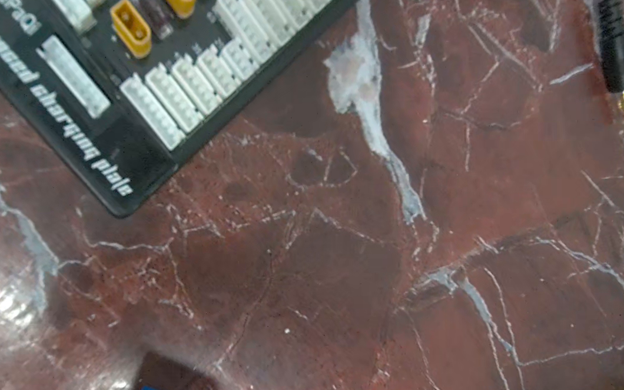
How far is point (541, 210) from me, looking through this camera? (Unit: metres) About 0.184 metres.
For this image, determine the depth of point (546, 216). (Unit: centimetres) Depth: 18.5 centimetres.
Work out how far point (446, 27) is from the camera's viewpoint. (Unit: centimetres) Roughly 16.0 centimetres from the viewpoint.
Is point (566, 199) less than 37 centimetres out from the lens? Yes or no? yes
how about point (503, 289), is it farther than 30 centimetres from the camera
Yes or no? no
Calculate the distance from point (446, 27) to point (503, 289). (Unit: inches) Around 3.9 inches.
